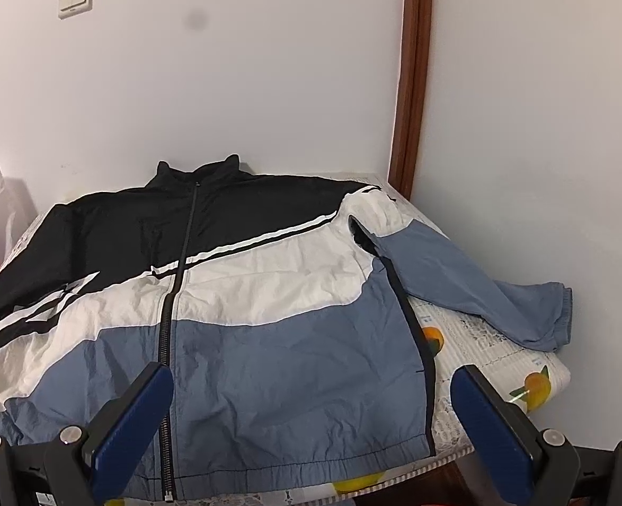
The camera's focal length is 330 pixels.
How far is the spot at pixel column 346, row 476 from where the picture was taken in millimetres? The spot at pixel column 346, row 476 sits about 220 mm away.
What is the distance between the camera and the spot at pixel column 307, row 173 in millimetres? It's about 816 mm away.
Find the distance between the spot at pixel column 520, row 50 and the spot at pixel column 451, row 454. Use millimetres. Roughly 613 mm.
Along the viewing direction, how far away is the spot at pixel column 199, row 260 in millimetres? The camera is 478 mm from the spot at pixel column 199, row 260.
